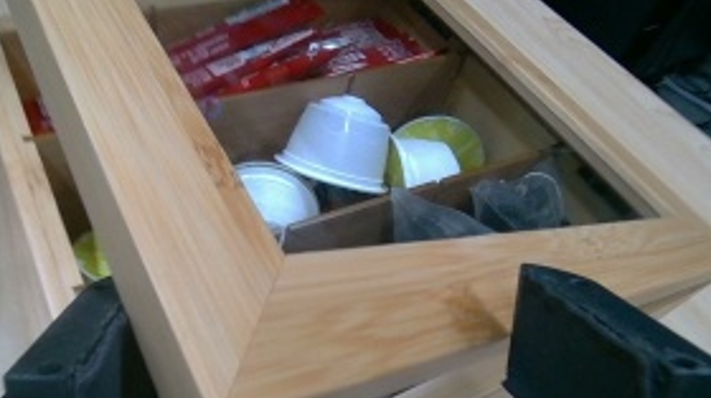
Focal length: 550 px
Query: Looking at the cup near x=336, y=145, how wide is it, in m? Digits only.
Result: 0.040
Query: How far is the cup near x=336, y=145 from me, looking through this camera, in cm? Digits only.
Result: 22.9
